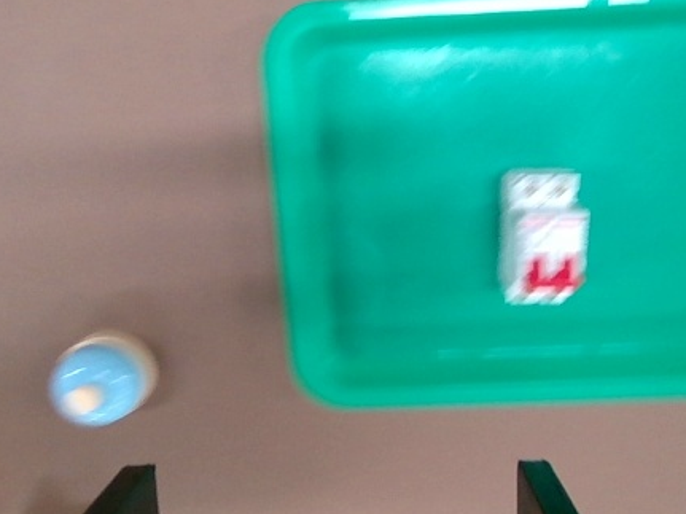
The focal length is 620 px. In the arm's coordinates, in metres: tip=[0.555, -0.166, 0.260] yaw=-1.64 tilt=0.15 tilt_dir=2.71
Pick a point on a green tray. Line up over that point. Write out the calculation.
Green tray: pixel (680, 91)
Where the gripper would land: (379, 236)
Offset right in the picture ~ 0.192 m
Offset up in the picture ~ 0.093 m
Picture right, in the arm's axes = (cos(yaw), sin(yaw)) = (cos(-1.64), sin(-1.64)) = (-0.069, -0.998)
Picture up, in the arm's axes = (-sin(yaw), cos(yaw)) = (0.998, -0.069)
Move = offset right * picture right + offset up * picture up = 0.192 * (-0.069, -0.998) + 0.093 * (0.998, -0.069) = (0.080, -0.198) m
Target = tip + move = (0.555, -0.166) + (0.080, -0.198) = (0.635, -0.364) m
Distance to move = sqrt(0.080**2 + (-0.198)**2) = 0.214 m
Lined up already (within 0.02 m)? 0.214 >= 0.02, so no
